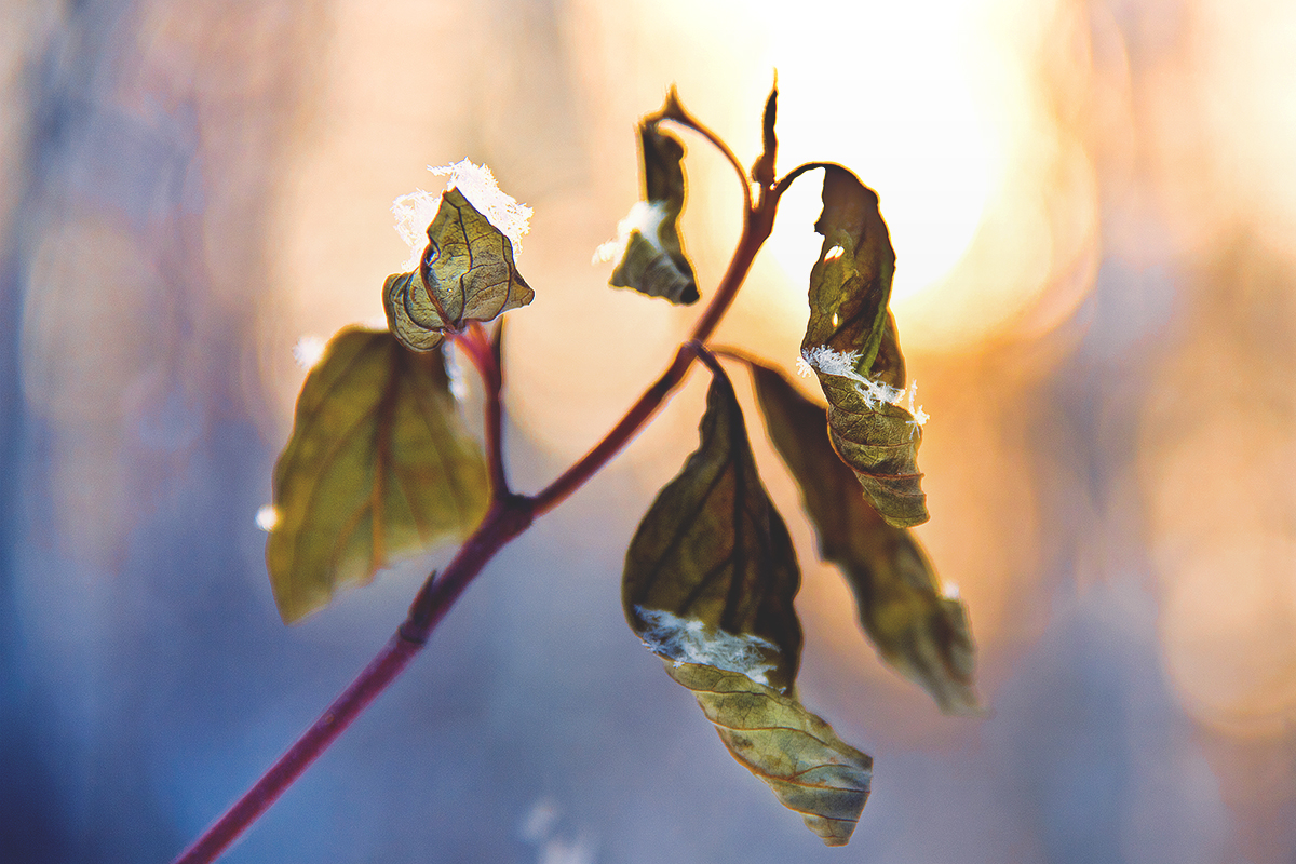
**Question:** How far does the camera sit from the green leaf at (739, 621), in cm?
**Answer:** 8.5 centimetres

**Question:** What depth does the camera see point (932, 645) at, in cm?
**Answer:** 10.4 centimetres

**Question:** What distance separates the leaf with hole at (863, 350) from the camera, in cm?
**Answer:** 7.2 centimetres

**Question:** Which is the far one, point (356, 503) or point (644, 559)?
**Answer:** point (356, 503)

**Question:** Taking depth into account, what's the distance between the green leaf at (739, 621) and the leaf with hole at (863, 350), in cm?
**Answer:** 2.9 centimetres

**Question:** So how far away from us is point (822, 353) in this picture, in cm?
**Answer:** 7.1 centimetres

**Question:** how far apart point (822, 353) and point (644, 559)
(Unit: cm)
**Answer:** 2.8 centimetres

